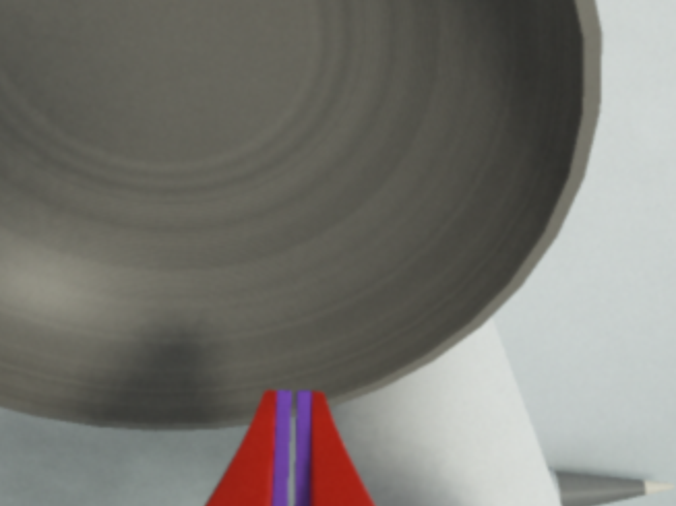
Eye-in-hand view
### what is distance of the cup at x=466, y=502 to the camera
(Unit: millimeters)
Approximately 188mm

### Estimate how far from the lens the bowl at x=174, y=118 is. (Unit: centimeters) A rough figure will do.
Approximately 20cm

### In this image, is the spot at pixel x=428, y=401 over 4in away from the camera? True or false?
True

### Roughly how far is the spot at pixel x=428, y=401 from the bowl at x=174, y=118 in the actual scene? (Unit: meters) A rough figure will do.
Approximately 0.09m

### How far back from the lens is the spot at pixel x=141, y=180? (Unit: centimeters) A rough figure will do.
Approximately 22cm

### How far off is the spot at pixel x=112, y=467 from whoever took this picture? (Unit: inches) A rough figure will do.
Approximately 13in

